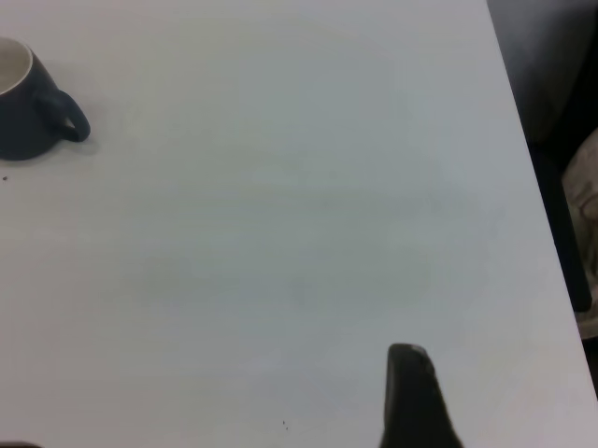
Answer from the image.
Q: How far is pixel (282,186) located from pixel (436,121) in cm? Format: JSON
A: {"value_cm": 18}
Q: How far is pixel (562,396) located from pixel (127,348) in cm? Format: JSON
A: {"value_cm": 36}
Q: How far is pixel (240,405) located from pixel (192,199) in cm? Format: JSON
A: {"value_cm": 20}
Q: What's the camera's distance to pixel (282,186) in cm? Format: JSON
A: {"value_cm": 56}
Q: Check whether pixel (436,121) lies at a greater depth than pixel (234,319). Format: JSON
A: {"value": true}
